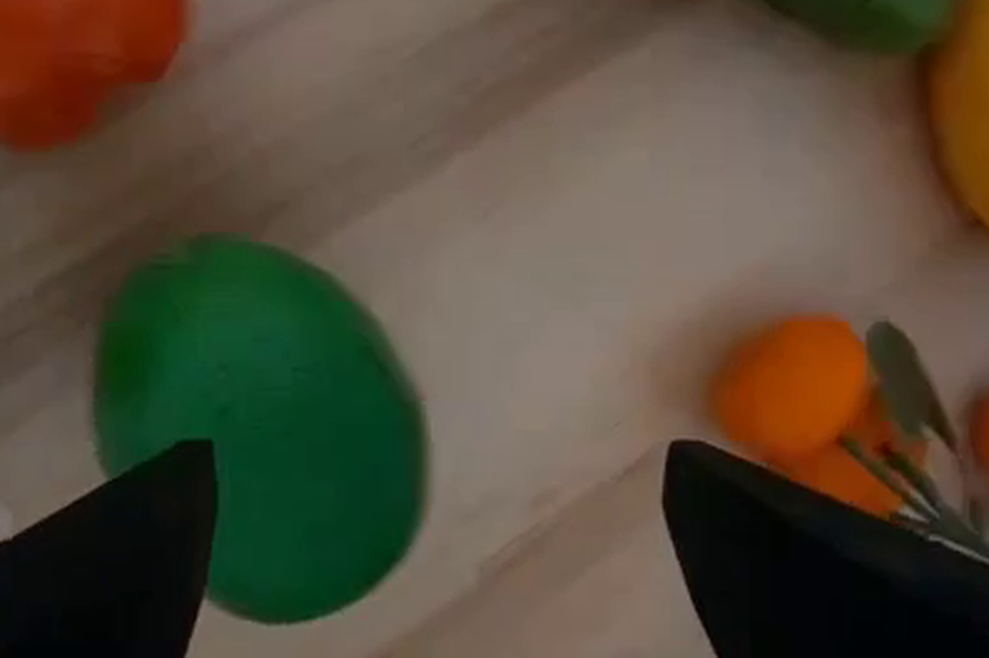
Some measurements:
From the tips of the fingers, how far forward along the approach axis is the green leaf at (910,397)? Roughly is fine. 109mm.
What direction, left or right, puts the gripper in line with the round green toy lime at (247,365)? Left.
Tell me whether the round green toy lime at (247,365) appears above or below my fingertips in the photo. Above.
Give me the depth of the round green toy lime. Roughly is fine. 149mm.
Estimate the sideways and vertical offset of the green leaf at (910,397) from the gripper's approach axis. Right by 139mm; down by 37mm.
